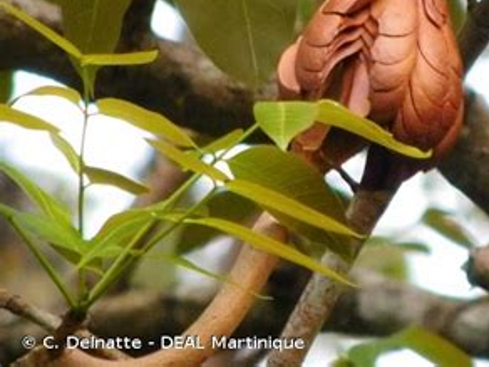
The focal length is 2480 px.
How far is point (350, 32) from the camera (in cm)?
85.4
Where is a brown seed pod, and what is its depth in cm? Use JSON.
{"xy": [379, 61], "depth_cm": 83.7}
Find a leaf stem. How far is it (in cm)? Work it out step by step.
Position in the image: (136, 242)
Edge pixels: (81, 307), (200, 175)
Size in pixels = sqrt((200 - 81)^2 + (307 - 175)^2) = 178 px
Physical size ≈ 5.8 cm
Depth = focal length * physical size / size in pixels = 2480 * 5.8 / 178 = 80.8 cm
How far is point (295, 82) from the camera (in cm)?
85.7
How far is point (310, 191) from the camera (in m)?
0.830
